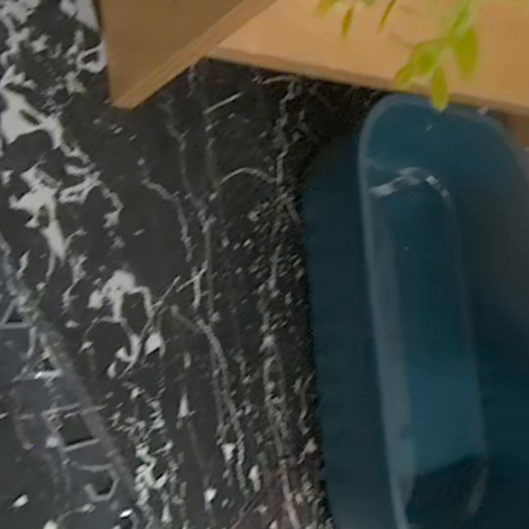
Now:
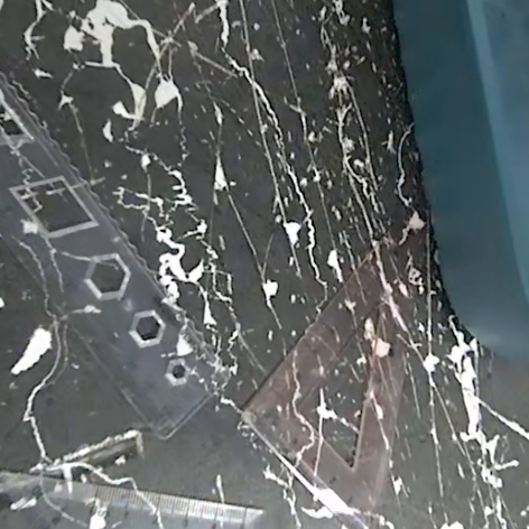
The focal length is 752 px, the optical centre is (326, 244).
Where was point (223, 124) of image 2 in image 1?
[189, 368]
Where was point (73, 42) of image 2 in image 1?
[95, 301]
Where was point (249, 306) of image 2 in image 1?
[194, 508]
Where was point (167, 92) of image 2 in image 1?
[154, 342]
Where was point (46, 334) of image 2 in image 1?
[53, 527]
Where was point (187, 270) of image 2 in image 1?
[155, 479]
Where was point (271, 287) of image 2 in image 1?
[211, 494]
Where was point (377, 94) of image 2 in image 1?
[292, 349]
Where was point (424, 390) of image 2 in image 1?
out of view
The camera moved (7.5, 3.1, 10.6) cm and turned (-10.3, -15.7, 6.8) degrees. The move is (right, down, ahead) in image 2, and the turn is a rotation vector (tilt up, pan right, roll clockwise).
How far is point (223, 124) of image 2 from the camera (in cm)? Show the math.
Same point in image 1: (189, 368)
Lens distortion: small, but non-square pixels can throw off triangulation
Depth by eye ≈ 26.8 cm
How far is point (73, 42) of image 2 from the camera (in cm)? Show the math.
Same point in image 1: (95, 301)
Lens distortion: small, but non-square pixels can throw off triangulation
Depth by eye ≈ 25.0 cm
